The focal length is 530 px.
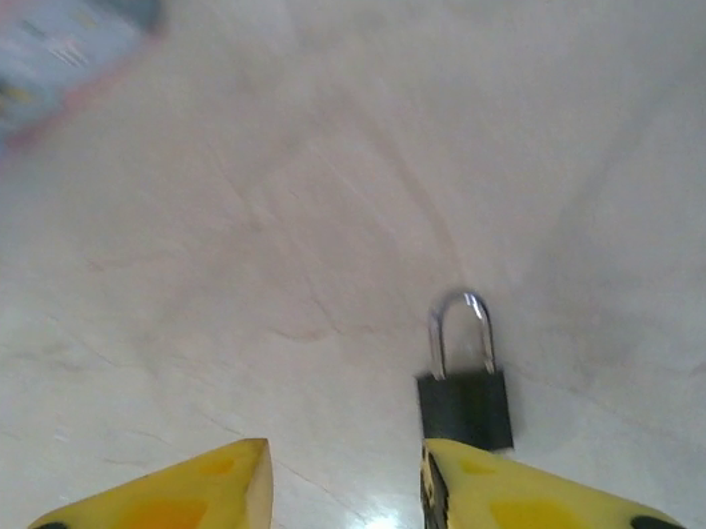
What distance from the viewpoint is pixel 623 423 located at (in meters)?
0.178

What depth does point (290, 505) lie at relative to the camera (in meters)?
0.223

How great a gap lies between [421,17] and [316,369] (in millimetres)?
146

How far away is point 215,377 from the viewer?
0.236m

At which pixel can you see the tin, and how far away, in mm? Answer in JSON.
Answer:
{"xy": [10, 41], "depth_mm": 217}

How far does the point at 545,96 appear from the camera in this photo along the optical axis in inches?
7.37

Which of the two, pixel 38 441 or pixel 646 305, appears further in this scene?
pixel 38 441

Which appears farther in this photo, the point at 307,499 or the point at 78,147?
the point at 78,147

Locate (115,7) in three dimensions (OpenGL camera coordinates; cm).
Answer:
(-10.2, 11.1, -22.1)

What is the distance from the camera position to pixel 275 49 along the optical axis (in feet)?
0.740

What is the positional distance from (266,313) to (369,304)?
4.7 cm

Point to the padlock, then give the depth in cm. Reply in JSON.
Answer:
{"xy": [463, 408], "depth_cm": 18.8}

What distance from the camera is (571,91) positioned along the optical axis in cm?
18.4

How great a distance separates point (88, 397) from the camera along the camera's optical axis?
0.867 feet

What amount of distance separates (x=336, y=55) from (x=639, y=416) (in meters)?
0.175

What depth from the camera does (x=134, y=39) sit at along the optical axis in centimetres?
24.7

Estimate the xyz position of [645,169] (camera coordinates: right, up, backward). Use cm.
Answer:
(9.7, 3.1, -17.6)

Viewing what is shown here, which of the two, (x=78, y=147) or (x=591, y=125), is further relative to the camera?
(x=78, y=147)

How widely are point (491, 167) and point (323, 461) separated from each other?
0.446 feet
